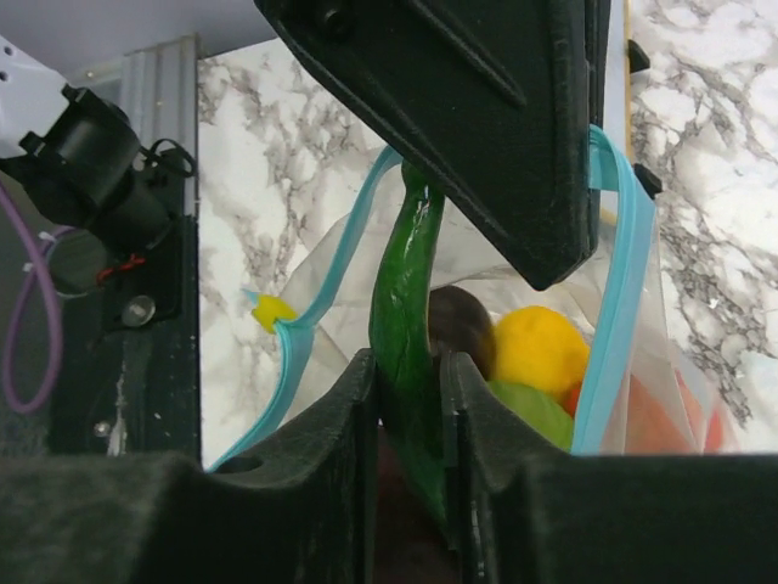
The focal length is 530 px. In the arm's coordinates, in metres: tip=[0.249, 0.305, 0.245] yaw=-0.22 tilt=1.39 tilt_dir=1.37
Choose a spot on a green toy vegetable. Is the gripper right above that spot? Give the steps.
Green toy vegetable: pixel (399, 331)
Spot straight below the gripper: (416, 360)
Offset right in the image ≈ -0.001 m
Offset up in the image ≈ 0.000 m
Image right, in the arm's axes = (cos(yaw), sin(yaw)) = (cos(-0.22), sin(-0.22)) = (0.976, -0.218)
Image up, in the arm's axes = (-sin(yaw), cos(yaw)) = (0.218, 0.976)
Move = offset right * image right + offset up * image up = -0.001 * (0.976, -0.218) + 0.000 * (0.218, 0.976) = (-0.001, 0.000) m
Target = tip + move = (0.249, 0.305) + (-0.001, 0.000) = (0.248, 0.305) m
Distance to move = sqrt((-0.001)^2 + 0.000^2) = 0.001 m
Lined up (within 0.02 m)? 0.001 < 0.02, so yes
